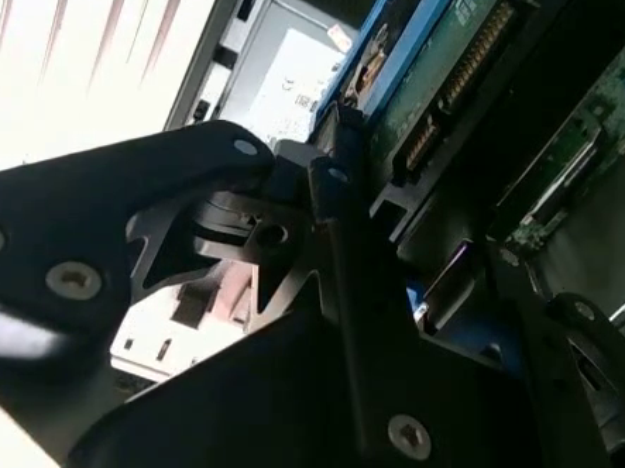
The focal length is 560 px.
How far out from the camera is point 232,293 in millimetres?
624

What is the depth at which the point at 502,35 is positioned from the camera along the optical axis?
0.349ft

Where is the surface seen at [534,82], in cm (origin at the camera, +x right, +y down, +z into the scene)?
(4.5, -3.1, 10.8)

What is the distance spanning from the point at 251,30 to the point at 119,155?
22.5cm

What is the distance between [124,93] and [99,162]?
450mm

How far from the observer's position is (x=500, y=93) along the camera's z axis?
4.31 inches

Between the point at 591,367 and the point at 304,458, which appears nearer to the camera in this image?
the point at 304,458

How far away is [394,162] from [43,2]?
447 millimetres

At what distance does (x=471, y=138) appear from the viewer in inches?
4.54

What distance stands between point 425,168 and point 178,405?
0.079m

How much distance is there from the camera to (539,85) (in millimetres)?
108

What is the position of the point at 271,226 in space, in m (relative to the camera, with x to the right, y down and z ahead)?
(-0.008, -0.002, 0.112)

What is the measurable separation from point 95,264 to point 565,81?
0.092m

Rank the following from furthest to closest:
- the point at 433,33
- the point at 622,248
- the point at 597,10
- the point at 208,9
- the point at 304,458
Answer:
the point at 622,248 > the point at 208,9 > the point at 433,33 > the point at 597,10 > the point at 304,458

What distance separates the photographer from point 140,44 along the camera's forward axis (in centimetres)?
47.6

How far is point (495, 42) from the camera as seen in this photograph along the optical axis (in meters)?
0.107

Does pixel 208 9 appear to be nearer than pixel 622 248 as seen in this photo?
Yes

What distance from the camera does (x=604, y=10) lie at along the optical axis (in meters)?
0.099

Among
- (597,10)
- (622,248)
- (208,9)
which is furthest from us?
(622,248)

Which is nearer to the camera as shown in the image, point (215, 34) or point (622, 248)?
point (215, 34)

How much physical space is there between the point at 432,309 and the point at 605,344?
0.036 metres

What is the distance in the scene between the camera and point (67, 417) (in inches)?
2.62

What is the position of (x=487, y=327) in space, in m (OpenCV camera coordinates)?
(0.033, 0.018, 0.106)
